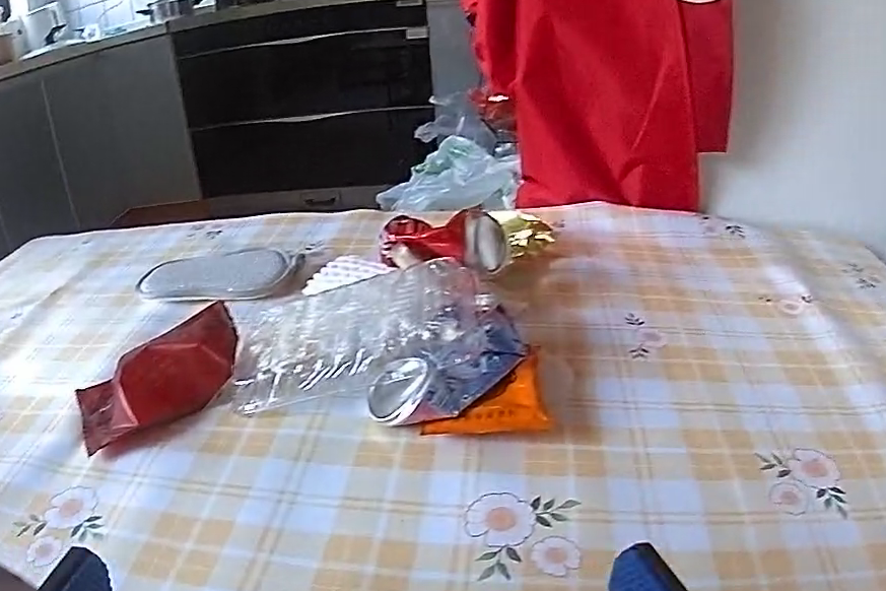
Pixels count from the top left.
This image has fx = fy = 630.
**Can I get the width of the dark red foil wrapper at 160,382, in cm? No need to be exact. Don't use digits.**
Six centimetres

